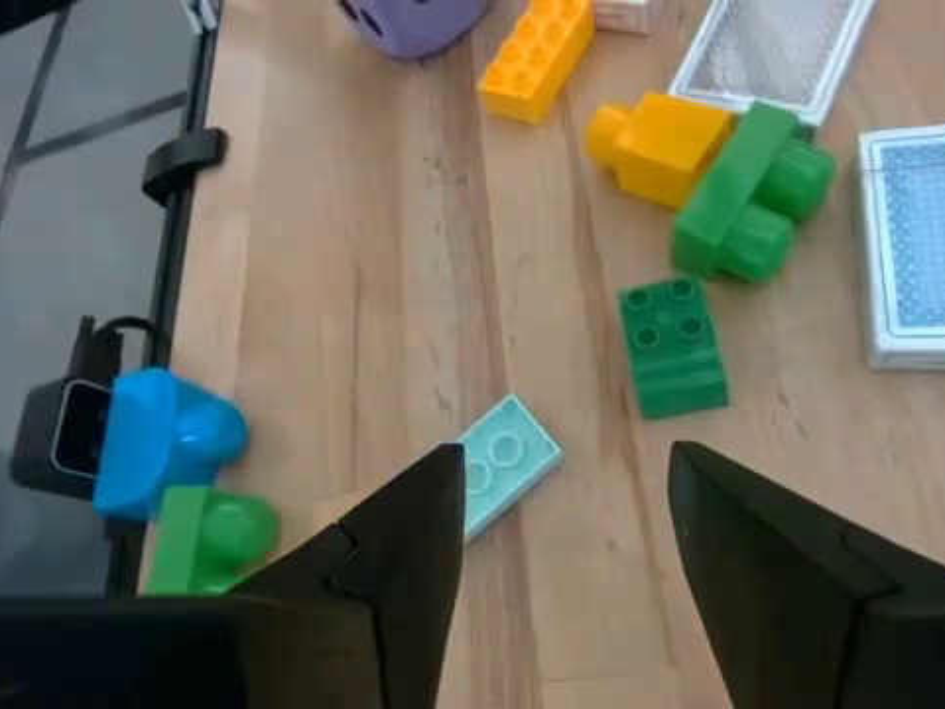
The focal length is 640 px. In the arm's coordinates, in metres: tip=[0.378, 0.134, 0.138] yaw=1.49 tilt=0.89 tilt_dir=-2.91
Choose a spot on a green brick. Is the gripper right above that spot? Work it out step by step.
Green brick: pixel (670, 335)
Spot straight below the gripper: (673, 577)
Offset right in the picture ≈ 0.012 m
Offset up in the picture ≈ 0.080 m
Picture right, in the arm's axes = (cos(yaw), sin(yaw)) = (cos(1.49), sin(1.49)) = (0.081, 0.997)
Picture up, in the arm's axes = (-sin(yaw), cos(yaw)) = (-0.997, 0.081)
Move = offset right * picture right + offset up * picture up = 0.012 * (0.081, 0.997) + 0.080 * (-0.997, 0.081) = (-0.079, 0.018) m
Goal = tip + move = (0.378, 0.134) + (-0.079, 0.018) = (0.299, 0.152) m
Length of the move = sqrt((-0.079)^2 + 0.018^2) = 0.081 m
Lined up (within 0.02 m)? 0.081 >= 0.02, so no
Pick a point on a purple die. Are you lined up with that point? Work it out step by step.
Purple die: pixel (412, 28)
Spot straight below the gripper: (673, 577)
Offset right in the picture ≈ -0.098 m
Offset up in the picture ≈ 0.278 m
Picture right, in the arm's axes = (cos(yaw), sin(yaw)) = (cos(1.49), sin(1.49)) = (0.081, 0.997)
Picture up, in the arm's axes = (-sin(yaw), cos(yaw)) = (-0.997, 0.081)
Move = offset right * picture right + offset up * picture up = -0.098 * (0.081, 0.997) + 0.278 * (-0.997, 0.081) = (-0.285, -0.075) m
Goal = tip + move = (0.378, 0.134) + (-0.285, -0.075) = (0.093, 0.059) m
Length of the move = sqrt((-0.285)^2 + (-0.075)^2) = 0.295 m
Lined up (within 0.02 m)? 0.295 >= 0.02, so no
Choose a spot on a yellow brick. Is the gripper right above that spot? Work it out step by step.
Yellow brick: pixel (544, 48)
Spot straight below the gripper: (673, 577)
Offset right in the picture ≈ -0.028 m
Offset up in the picture ≈ 0.242 m
Picture right, in the arm's axes = (cos(yaw), sin(yaw)) = (cos(1.49), sin(1.49)) = (0.081, 0.997)
Picture up, in the arm's axes = (-sin(yaw), cos(yaw)) = (-0.997, 0.081)
Move = offset right * picture right + offset up * picture up = -0.028 * (0.081, 0.997) + 0.242 * (-0.997, 0.081) = (-0.244, -0.008) m
Goal = tip + move = (0.378, 0.134) + (-0.244, -0.008) = (0.134, 0.126) m
Length of the move = sqrt((-0.244)^2 + (-0.008)^2) = 0.244 m
Lined up (within 0.02 m)? 0.244 >= 0.02, so no
